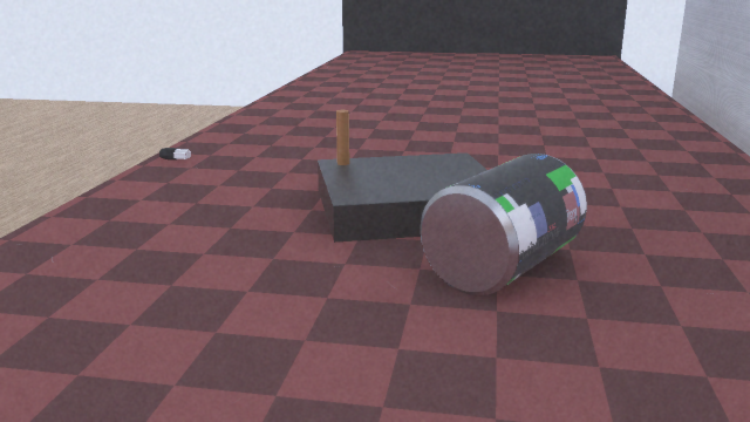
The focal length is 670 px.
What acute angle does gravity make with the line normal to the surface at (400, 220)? Roughly 90 degrees
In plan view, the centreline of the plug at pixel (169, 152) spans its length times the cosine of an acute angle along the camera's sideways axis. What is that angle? Roughly 15 degrees
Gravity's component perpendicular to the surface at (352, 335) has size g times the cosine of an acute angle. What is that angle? Roughly 0 degrees
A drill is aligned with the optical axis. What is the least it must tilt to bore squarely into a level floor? Roughly 70 degrees
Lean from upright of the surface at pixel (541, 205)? Roughly 33 degrees
